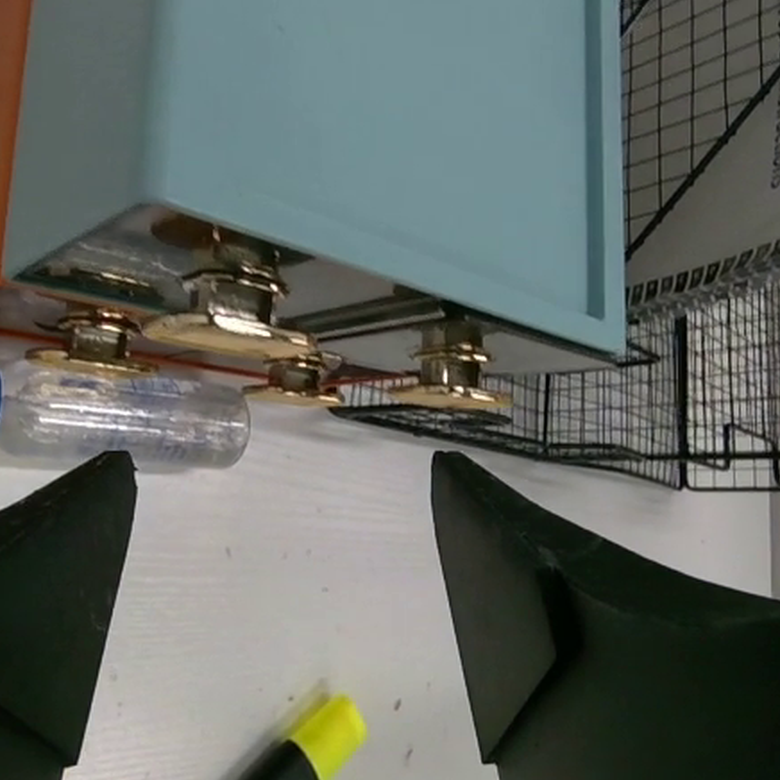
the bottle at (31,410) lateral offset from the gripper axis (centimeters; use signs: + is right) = -8.0
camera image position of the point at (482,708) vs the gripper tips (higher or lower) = lower
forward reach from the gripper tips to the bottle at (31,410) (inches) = 2.0
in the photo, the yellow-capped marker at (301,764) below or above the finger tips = below
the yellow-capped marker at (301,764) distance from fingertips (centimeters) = 19.3
